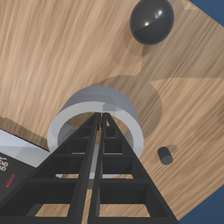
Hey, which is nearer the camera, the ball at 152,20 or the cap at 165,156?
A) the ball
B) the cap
A
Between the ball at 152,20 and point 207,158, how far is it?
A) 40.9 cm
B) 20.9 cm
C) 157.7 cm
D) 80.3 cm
B
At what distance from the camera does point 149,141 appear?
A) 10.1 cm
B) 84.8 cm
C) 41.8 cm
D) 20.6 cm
D
